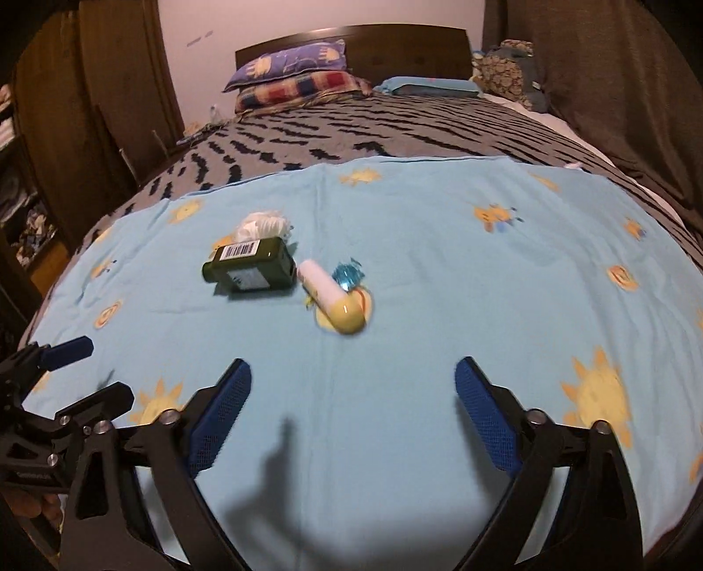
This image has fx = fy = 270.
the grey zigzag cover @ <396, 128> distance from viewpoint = 55 centimetres.
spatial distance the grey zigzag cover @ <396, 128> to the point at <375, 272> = 51 centimetres.
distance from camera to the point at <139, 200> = 52 centimetres.
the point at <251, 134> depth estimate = 81 centimetres.
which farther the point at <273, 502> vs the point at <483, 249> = The point at <483, 249>.
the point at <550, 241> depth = 20 centimetres.
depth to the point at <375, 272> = 21 centimetres.
